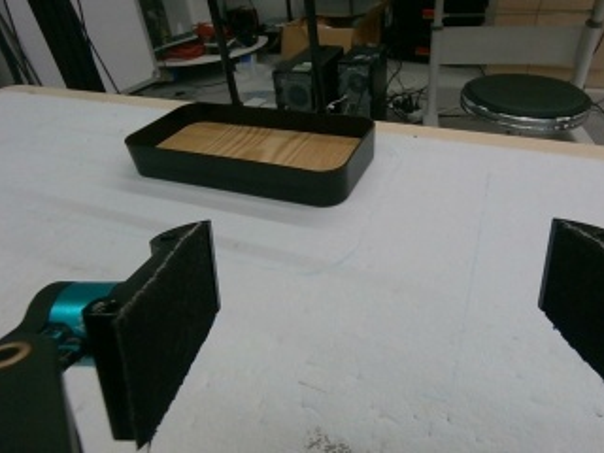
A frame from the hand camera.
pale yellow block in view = no
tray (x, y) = 248,176
